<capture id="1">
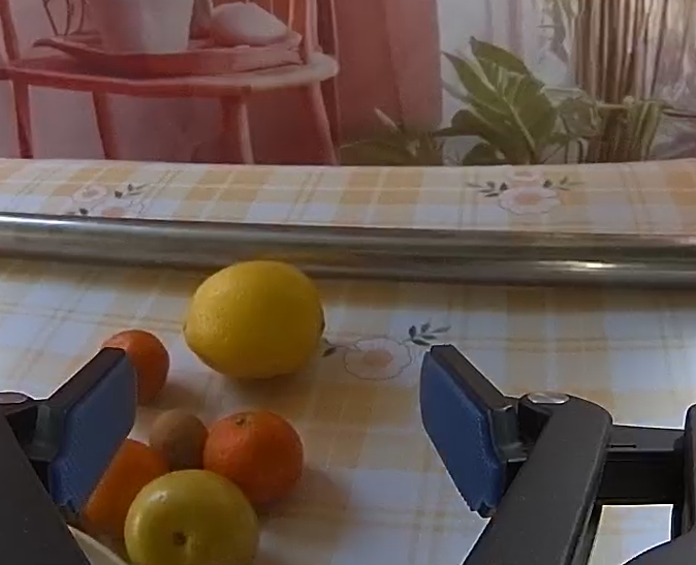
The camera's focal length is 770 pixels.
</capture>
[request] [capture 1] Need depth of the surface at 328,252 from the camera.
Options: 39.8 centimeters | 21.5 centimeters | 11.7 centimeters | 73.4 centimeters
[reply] 39.8 centimeters
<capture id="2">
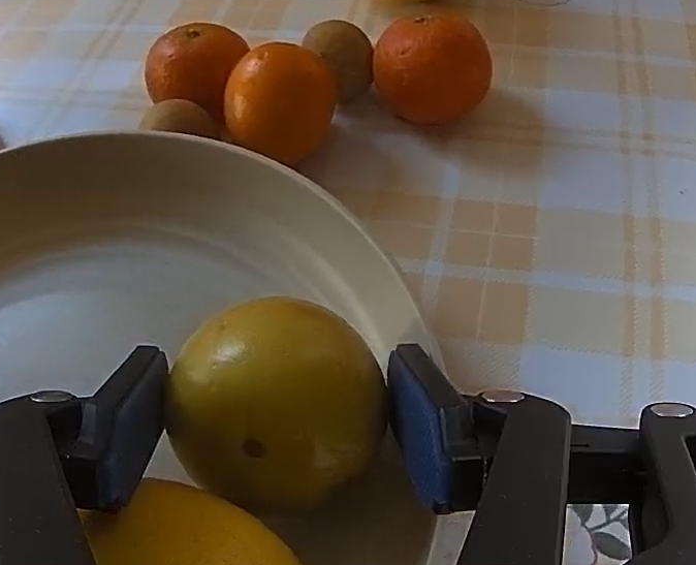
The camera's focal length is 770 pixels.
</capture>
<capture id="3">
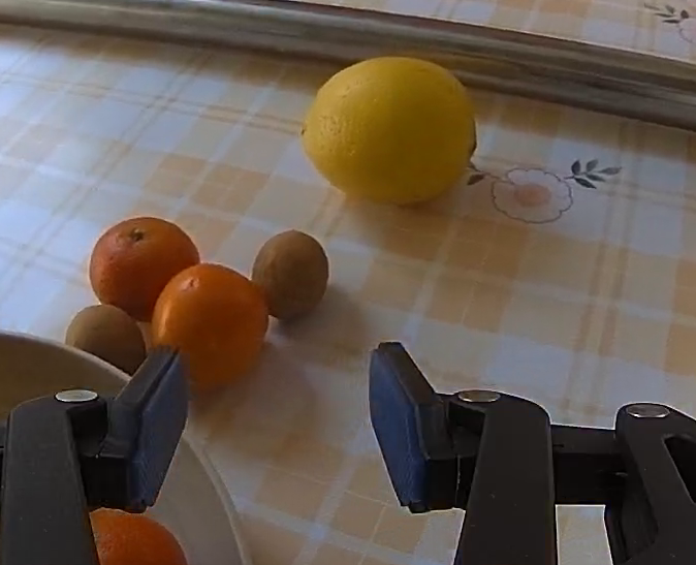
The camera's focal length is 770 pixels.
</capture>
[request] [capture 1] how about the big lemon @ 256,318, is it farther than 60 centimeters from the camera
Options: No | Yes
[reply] No
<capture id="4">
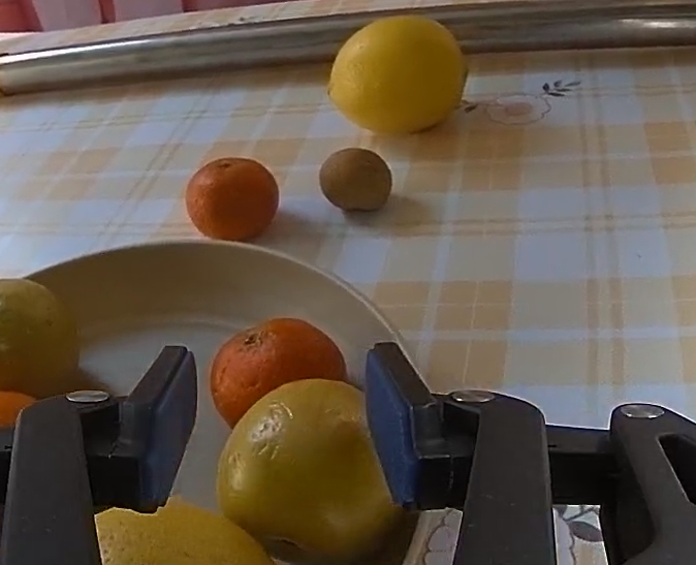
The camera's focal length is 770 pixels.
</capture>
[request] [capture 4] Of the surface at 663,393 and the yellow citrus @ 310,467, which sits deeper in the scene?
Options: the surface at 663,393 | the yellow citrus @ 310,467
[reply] the surface at 663,393
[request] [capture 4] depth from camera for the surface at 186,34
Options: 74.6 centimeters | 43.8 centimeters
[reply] 43.8 centimeters
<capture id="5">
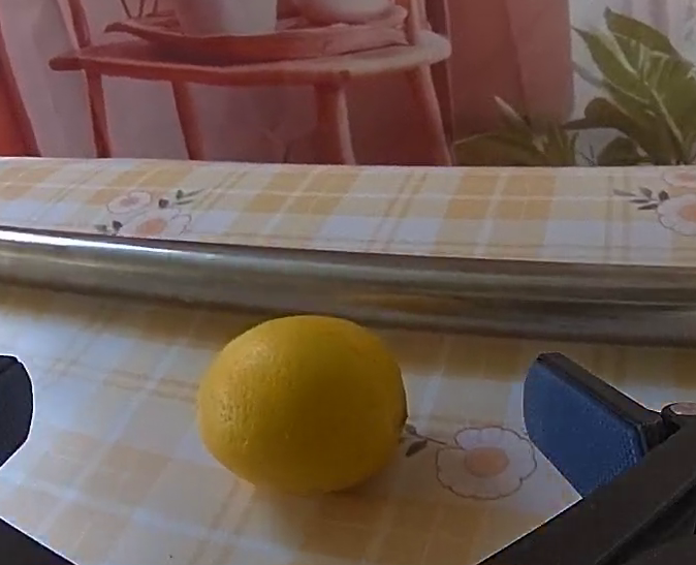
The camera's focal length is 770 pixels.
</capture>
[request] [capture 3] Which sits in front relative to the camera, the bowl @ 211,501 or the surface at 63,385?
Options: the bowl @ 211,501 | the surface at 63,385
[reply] the bowl @ 211,501
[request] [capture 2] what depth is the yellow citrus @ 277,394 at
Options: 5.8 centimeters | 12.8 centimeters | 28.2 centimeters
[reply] 12.8 centimeters
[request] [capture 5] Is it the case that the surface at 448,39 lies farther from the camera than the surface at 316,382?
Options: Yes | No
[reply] Yes
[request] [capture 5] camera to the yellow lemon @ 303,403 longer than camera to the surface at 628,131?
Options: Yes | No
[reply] No
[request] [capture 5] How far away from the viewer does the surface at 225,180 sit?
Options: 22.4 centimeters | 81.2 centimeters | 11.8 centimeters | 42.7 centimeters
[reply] 42.7 centimeters
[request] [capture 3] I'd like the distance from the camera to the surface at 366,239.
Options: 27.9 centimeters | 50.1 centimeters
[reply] 27.9 centimeters
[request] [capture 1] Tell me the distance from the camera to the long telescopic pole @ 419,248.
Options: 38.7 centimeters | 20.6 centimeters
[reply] 38.7 centimeters
